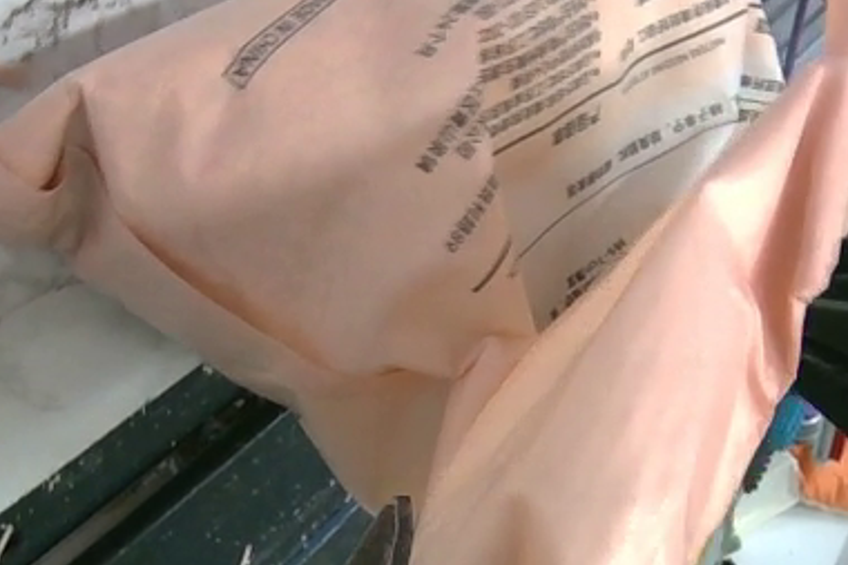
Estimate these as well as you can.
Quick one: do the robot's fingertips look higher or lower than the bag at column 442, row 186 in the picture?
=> lower
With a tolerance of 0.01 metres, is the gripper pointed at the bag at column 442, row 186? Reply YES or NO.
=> NO
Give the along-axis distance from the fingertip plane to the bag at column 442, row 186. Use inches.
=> 2.2 inches
